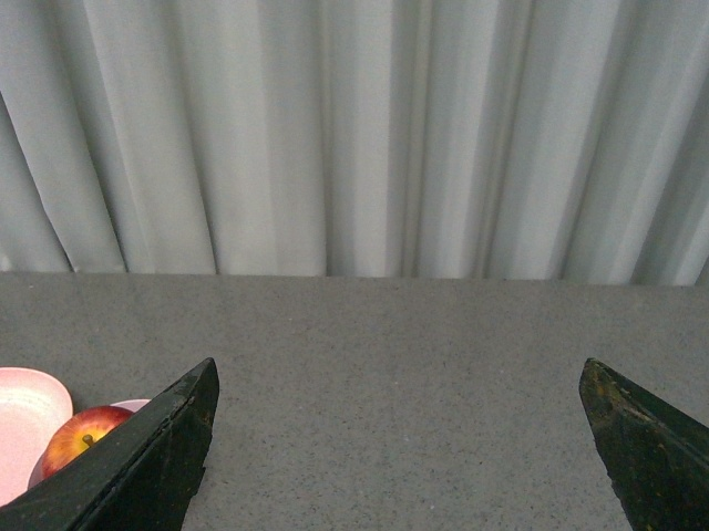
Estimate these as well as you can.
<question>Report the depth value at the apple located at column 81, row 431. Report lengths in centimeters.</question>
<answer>Depth: 33.2 cm.</answer>
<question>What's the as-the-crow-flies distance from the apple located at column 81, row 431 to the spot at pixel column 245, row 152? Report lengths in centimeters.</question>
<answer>Close to 39.9 cm.</answer>
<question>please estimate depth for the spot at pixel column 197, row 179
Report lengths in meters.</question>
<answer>I'd estimate 0.636 m.</answer>
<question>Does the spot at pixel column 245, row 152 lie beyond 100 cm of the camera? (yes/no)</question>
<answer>No.</answer>
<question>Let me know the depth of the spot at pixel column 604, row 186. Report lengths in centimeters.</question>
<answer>65.9 cm, roughly.</answer>
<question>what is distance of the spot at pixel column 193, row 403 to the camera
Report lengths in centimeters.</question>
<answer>The spot at pixel column 193, row 403 sits about 8.5 cm away.</answer>
